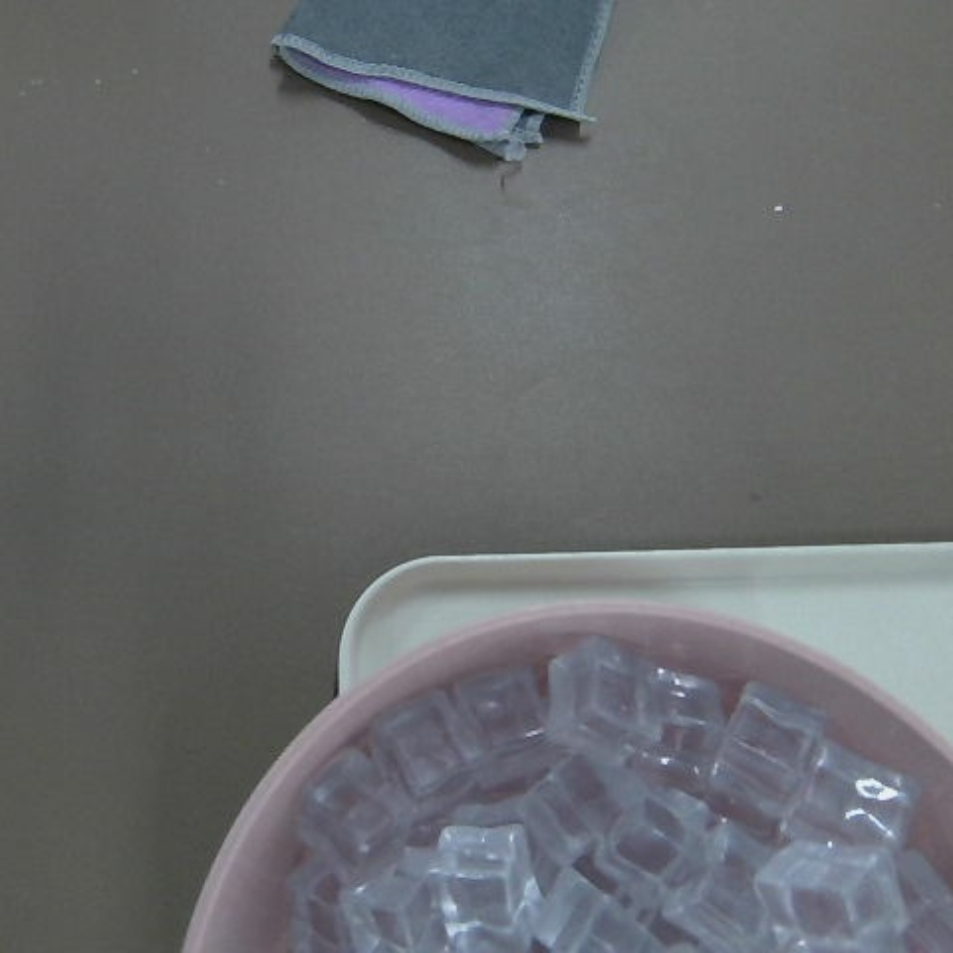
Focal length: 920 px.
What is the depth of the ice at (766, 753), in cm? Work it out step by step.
Real size ≈ 3.5 cm
Edge pixels: (737, 818), (791, 699)
Size in pixels = √((791 - 737)² + (818 - 699)²) = 131 px
Depth = focal length · real size / size in pixels = 920 · 3.5 / 131 = 24.6 cm
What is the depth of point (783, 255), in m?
0.36
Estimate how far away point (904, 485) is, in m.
0.33
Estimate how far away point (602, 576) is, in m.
0.32
